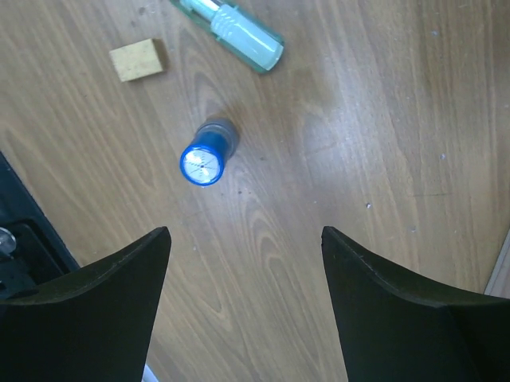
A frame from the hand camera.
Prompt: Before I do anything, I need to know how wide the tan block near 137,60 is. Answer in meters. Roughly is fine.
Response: 0.02 m

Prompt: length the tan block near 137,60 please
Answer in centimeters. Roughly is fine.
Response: 3 cm

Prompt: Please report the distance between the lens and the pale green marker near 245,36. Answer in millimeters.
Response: 204 mm

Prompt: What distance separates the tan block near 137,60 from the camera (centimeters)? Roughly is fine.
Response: 22 cm

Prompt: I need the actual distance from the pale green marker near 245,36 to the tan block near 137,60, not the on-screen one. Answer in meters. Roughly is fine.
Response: 0.08 m

